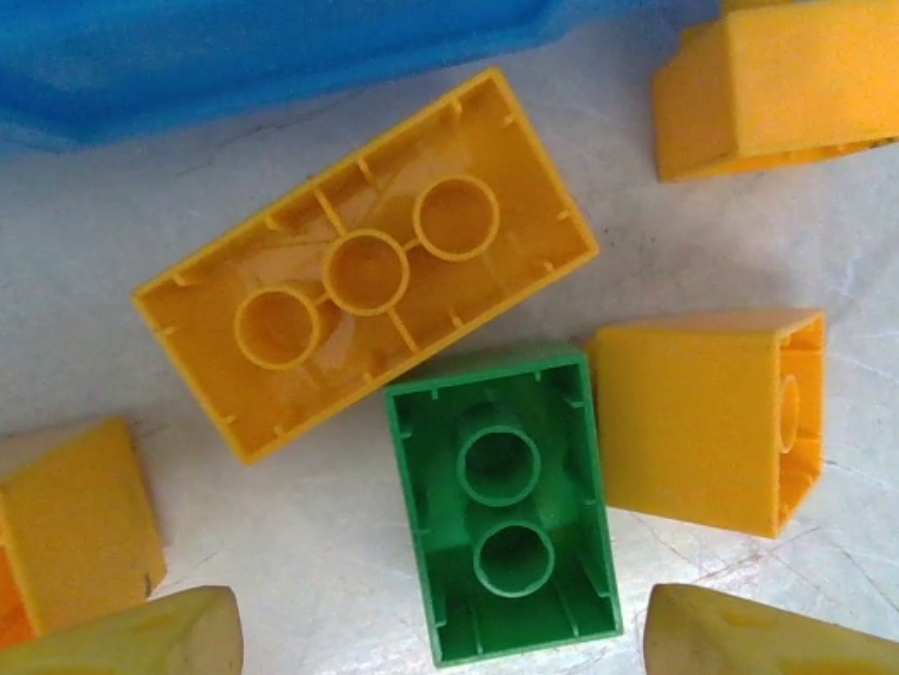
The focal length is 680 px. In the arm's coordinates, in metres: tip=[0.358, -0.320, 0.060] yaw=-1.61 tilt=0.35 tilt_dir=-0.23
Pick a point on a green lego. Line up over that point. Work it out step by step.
Green lego: pixel (493, 428)
Spot straight below the gripper: (433, 564)
Offset right in the image ~ 0.009 m
Offset up in the image ~ 0.024 m
Image right, in the arm's axes = (cos(yaw), sin(yaw)) = (cos(-1.61), sin(-1.61)) = (-0.039, -0.999)
Image up, in the arm's axes = (-sin(yaw), cos(yaw)) = (0.999, -0.039)
Move = offset right * image right + offset up * image up = 0.009 * (-0.039, -0.999) + 0.024 * (0.999, -0.039) = (0.024, -0.010) m
New position = tip + move = (0.358, -0.320) + (0.024, -0.010) = (0.382, -0.330) m
Length of the move = sqrt(0.024**2 + (-0.010)**2) = 0.026 m
Lined up before the move (within 0.02 m)? 0.026 >= 0.02, so no
